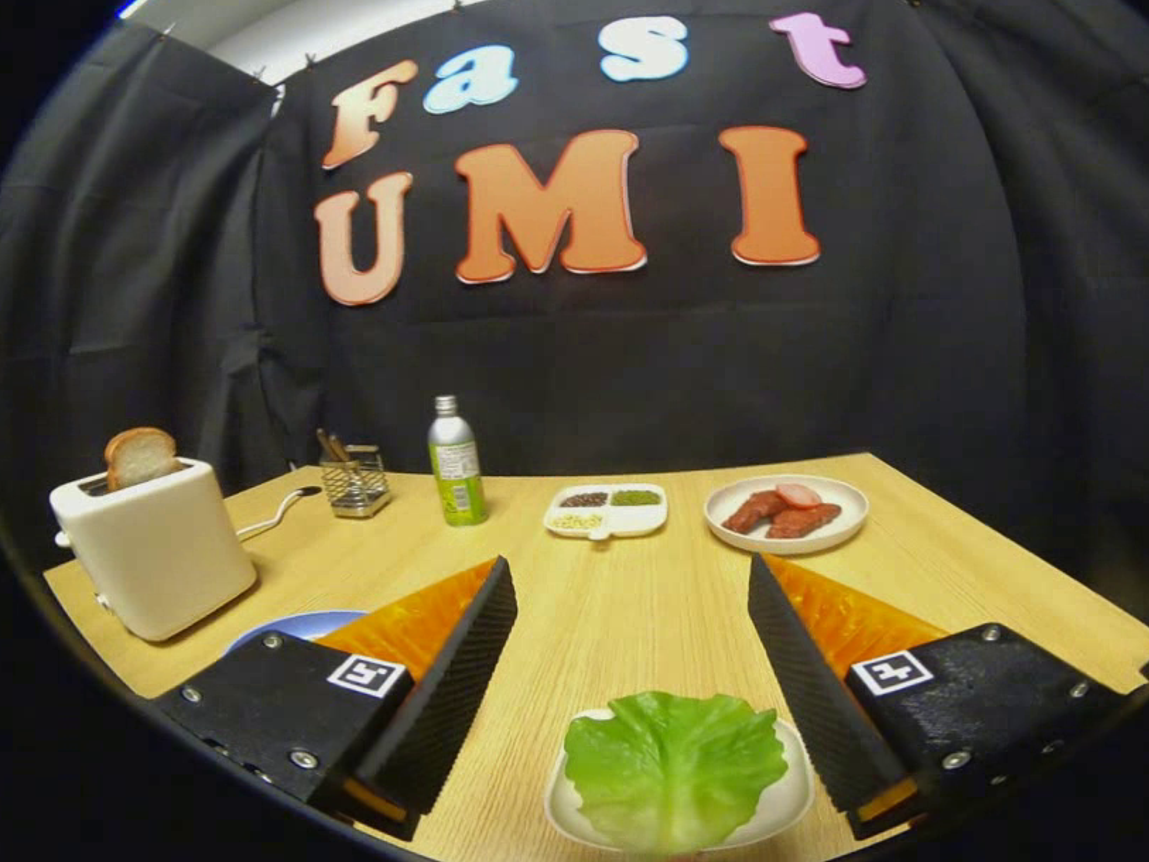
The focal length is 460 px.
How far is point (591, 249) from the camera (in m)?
0.82
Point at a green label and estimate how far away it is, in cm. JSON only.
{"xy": [455, 462], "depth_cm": 57.4}
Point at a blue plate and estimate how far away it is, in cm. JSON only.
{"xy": [305, 625], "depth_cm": 27.9}
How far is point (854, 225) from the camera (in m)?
0.74
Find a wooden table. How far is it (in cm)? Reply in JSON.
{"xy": [623, 618], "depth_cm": 37.0}
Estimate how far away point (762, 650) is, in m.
0.30
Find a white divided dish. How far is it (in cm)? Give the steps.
Pixel: (607, 509)
Edge pixels: (544, 514), (667, 510)
Size in pixels = sqrt((667 - 544)^2 + (514 - 510)^2) = 123 px
Real size ≈ 16.9 cm
Distance = focal length * real size / size in pixels = 460 * 16.9 / 123 = 63.2 cm
